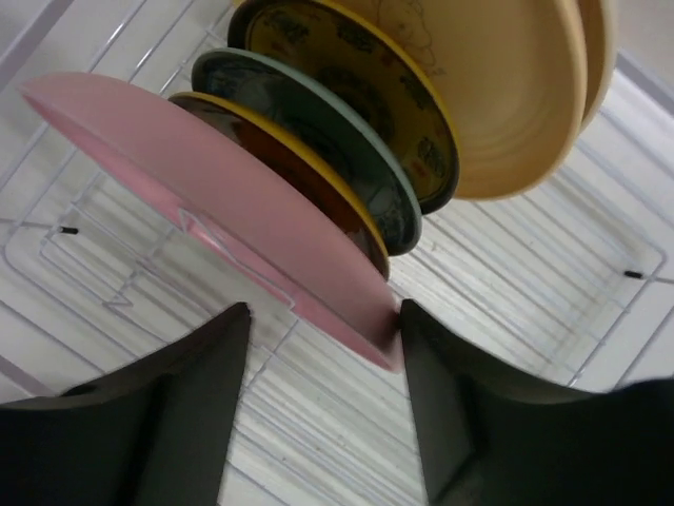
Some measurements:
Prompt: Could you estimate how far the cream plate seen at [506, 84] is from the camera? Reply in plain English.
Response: It's roughly 17.1cm from the lens.

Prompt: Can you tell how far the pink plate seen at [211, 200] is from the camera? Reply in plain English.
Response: Somewhere near 10.5cm.

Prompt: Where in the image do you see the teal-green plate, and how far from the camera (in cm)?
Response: [316, 121], 18.2cm

